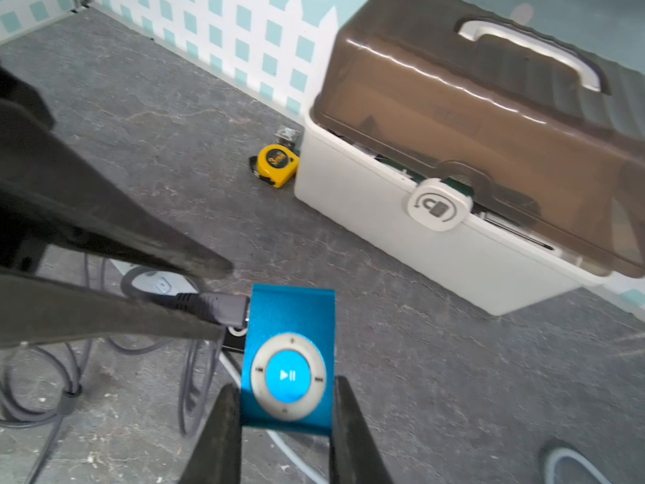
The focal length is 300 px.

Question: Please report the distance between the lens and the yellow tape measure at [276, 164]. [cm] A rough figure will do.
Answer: 43

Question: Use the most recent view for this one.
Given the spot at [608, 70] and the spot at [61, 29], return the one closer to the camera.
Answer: spot at [608, 70]

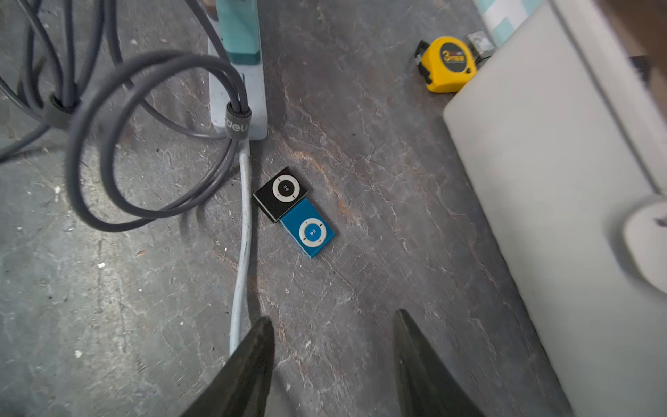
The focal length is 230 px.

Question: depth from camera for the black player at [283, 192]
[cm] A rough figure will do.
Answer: 20

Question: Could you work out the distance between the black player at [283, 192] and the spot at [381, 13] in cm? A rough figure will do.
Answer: 25

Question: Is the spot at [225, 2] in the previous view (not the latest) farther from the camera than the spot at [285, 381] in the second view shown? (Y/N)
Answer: Y

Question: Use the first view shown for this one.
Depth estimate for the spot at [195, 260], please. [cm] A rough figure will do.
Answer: 10

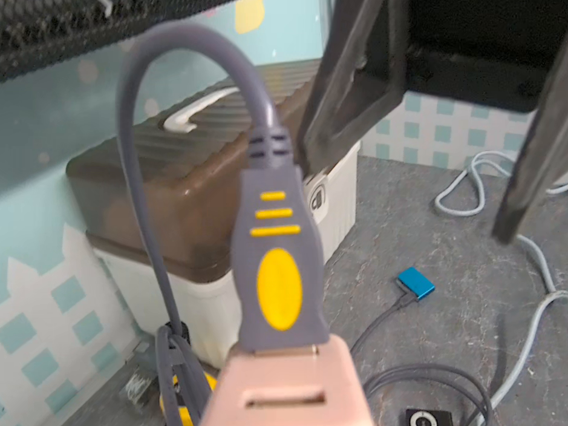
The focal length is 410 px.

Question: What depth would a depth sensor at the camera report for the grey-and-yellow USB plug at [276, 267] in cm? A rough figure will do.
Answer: 8

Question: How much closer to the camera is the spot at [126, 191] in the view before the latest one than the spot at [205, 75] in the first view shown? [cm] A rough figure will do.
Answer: 34

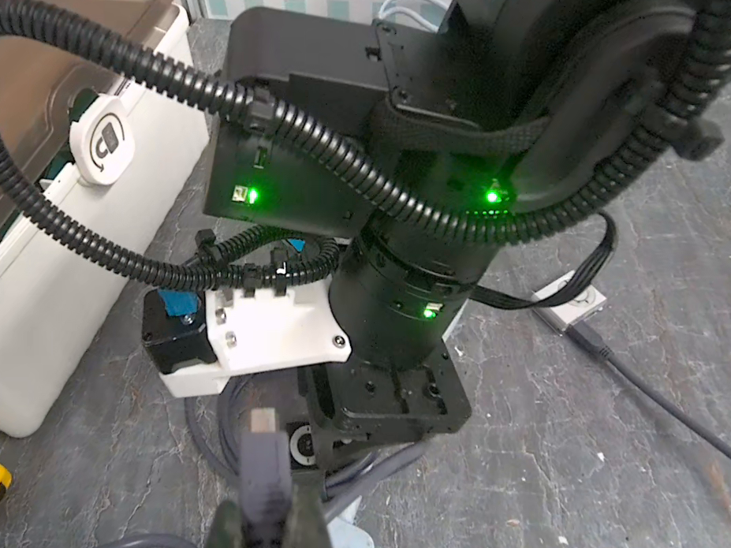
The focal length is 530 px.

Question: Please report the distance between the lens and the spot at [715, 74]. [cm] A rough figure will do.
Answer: 14

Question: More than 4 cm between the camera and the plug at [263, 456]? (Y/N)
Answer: Y

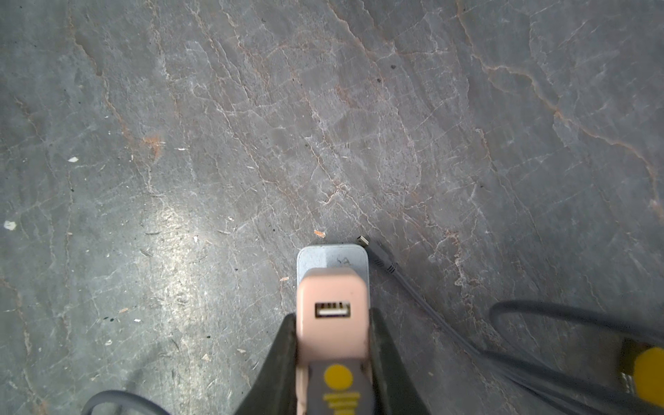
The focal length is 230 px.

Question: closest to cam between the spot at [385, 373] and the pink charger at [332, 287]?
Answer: spot at [385, 373]

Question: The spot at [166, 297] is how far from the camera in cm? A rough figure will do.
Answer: 16

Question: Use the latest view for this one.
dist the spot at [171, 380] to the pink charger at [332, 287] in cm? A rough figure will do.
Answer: 16

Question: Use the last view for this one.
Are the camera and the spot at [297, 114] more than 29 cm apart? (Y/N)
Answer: N

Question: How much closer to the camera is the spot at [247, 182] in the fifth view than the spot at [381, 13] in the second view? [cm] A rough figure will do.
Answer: 11

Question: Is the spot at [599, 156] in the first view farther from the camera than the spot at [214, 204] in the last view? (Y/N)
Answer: Y

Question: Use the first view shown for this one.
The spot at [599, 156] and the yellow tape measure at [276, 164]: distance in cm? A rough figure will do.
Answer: 33

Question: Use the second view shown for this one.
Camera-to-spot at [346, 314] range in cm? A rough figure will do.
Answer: 19

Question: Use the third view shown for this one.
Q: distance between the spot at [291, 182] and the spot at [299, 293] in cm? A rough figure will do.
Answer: 2

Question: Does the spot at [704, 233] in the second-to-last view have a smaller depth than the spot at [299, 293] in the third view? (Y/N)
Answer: N

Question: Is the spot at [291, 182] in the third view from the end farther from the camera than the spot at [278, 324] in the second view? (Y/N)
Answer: N

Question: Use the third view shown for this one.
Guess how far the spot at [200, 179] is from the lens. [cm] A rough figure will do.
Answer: 34

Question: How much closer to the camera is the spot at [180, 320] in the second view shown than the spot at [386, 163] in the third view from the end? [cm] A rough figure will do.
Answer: 62

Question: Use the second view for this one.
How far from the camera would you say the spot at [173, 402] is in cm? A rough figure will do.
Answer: 16

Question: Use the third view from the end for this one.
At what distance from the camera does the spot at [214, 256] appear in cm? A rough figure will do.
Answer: 36

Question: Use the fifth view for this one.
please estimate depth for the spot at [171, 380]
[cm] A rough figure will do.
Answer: 16

